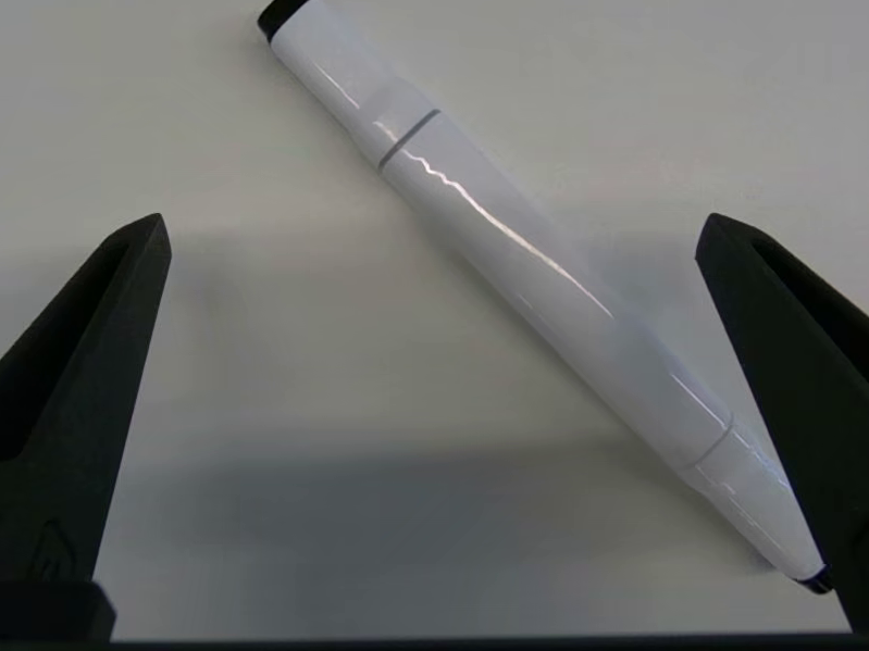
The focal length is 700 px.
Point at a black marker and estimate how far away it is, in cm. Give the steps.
Pixel: (509, 250)
Endpoints: (522, 319), (588, 254)
Size in pixels = sqrt((588 - 522)^2 + (319 - 254)^2) = 93 px
True size ≈ 1.8 cm
Distance from the camera = focal length * true size / size in pixels = 700 * 1.8 / 93 = 13.5 cm
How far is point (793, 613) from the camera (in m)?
0.146
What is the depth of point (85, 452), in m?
0.085
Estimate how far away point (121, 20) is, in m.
0.152
